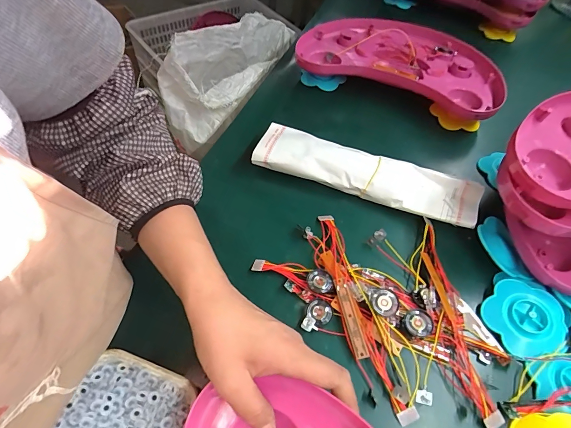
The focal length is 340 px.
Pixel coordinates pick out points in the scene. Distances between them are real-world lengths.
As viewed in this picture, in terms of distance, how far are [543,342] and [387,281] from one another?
159mm

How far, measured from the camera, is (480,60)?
1.896ft

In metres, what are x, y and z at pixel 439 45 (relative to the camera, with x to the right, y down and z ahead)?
(0.284, -0.309, 0.617)

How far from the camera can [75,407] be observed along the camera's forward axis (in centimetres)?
26.2

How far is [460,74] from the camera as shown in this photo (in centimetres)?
58.0

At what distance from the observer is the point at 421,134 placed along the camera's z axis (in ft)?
1.85

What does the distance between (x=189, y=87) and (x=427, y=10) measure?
1.953ft

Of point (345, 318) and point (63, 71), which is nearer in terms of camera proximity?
point (63, 71)

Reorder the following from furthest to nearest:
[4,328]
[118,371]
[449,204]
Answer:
[449,204], [118,371], [4,328]

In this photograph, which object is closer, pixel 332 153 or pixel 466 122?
pixel 332 153

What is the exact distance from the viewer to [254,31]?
723mm

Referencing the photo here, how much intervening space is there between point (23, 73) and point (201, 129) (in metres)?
0.41

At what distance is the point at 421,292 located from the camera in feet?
1.17

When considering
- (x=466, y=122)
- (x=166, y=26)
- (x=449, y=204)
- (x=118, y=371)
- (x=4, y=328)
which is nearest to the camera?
(x=4, y=328)

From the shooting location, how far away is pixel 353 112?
574 mm

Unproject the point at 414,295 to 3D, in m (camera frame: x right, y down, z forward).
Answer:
(0.138, 0.087, 0.358)

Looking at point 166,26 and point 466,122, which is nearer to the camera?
point 466,122

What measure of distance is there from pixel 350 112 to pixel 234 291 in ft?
1.34

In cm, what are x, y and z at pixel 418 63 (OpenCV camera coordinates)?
(23.1, -26.3, 58.6)

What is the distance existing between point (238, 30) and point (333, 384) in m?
0.65

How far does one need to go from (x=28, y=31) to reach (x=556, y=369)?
19.15 inches

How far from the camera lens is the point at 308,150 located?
44.3 centimetres

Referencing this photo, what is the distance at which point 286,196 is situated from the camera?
45.5cm
